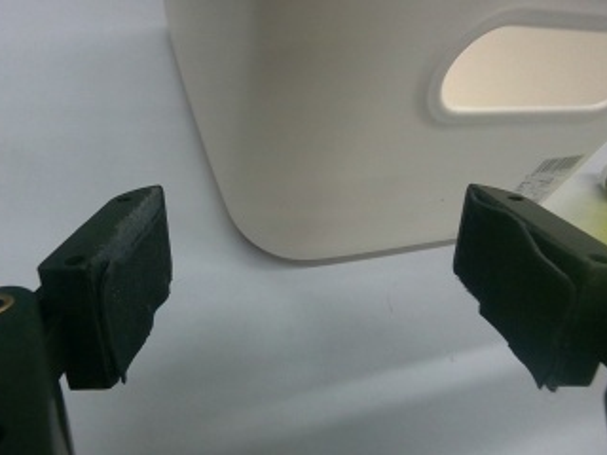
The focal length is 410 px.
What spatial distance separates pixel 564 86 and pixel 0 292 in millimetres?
160

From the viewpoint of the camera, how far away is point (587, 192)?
0.936 ft

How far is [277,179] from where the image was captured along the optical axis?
139 mm

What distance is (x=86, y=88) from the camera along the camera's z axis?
0.232 m

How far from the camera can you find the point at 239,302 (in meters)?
0.164

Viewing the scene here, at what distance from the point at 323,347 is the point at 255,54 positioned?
10.7 cm

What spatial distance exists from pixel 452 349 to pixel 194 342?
4.15 inches

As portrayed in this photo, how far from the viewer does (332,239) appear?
167 millimetres

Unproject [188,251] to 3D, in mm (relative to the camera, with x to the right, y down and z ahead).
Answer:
(-49, 10, 174)

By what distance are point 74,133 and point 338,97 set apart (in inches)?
6.19

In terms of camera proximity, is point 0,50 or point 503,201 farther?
point 0,50

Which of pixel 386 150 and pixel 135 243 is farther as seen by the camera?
pixel 386 150

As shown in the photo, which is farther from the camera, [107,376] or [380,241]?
[380,241]

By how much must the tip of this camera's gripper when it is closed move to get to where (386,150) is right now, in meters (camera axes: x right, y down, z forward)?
(0.026, -0.020, 0.023)

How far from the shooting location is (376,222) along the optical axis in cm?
16.5

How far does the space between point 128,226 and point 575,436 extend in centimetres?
18.0

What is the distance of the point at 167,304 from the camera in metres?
0.155

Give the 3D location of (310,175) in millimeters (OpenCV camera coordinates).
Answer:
(2, -17, 136)

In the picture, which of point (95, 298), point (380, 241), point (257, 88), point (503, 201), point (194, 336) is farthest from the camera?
point (380, 241)

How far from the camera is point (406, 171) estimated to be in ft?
0.466

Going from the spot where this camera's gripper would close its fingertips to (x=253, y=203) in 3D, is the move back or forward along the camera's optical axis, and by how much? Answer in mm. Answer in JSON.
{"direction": "forward", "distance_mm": 46}

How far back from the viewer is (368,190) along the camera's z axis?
146 millimetres

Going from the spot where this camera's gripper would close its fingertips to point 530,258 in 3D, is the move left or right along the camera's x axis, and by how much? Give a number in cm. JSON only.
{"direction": "right", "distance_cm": 4.5}

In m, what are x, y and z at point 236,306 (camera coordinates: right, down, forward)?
(-0.027, 0.031, 0.162)

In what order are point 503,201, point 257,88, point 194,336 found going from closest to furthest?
point 503,201
point 257,88
point 194,336

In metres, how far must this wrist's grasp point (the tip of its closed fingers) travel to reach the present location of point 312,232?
0.052

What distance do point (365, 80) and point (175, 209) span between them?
0.371 ft
